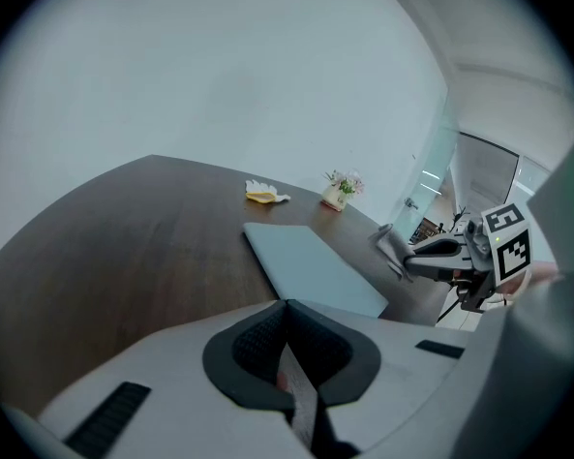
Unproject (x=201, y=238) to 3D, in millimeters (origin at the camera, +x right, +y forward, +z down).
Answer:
(-126, 199, 13)

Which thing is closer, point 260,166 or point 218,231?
point 218,231

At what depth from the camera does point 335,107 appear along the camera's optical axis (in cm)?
64.6

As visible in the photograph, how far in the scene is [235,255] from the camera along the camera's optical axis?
19.8 centimetres

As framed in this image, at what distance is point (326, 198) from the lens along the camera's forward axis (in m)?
0.694

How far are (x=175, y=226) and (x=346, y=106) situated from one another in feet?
3.213

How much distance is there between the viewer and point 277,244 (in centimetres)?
23.6

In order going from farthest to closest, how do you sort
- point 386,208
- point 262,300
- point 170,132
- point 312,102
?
point 386,208 → point 312,102 → point 170,132 → point 262,300

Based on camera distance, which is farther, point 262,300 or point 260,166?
point 260,166

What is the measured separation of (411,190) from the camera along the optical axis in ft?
4.255

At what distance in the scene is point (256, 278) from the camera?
6.97 inches

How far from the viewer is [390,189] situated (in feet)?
3.775

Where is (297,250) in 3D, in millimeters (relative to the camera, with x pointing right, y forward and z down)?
(18, 244, 35)

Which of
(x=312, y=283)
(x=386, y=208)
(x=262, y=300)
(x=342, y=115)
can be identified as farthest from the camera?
(x=386, y=208)

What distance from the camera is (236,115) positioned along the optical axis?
52.8 cm

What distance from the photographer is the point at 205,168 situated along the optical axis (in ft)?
1.690

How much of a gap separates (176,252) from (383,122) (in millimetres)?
1297

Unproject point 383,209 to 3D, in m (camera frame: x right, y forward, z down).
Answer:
(0.924, 1.249, -0.191)

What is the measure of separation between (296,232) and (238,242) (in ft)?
0.395

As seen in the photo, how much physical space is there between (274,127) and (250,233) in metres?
0.620

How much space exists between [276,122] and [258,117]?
0.086m

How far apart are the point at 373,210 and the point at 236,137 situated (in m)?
1.191
